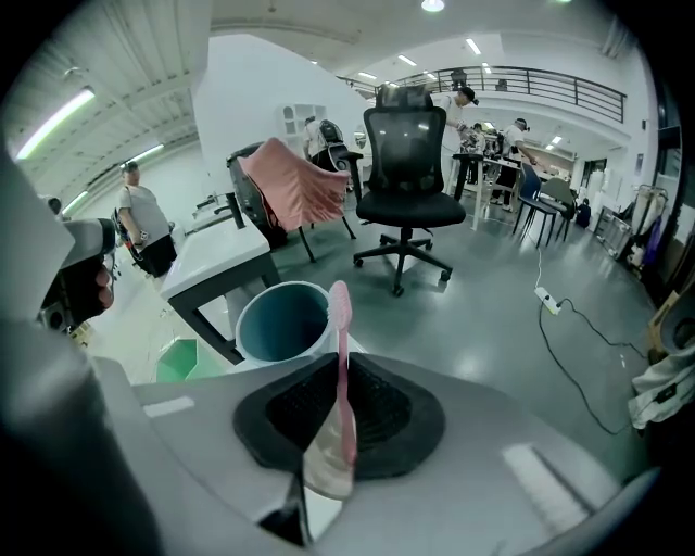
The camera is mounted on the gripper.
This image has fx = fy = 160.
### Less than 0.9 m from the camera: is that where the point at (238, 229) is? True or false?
True

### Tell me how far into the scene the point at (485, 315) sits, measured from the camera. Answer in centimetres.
About 71.6 cm.

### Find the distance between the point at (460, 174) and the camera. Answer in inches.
That's 26.3 in.

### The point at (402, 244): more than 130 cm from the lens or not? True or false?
False

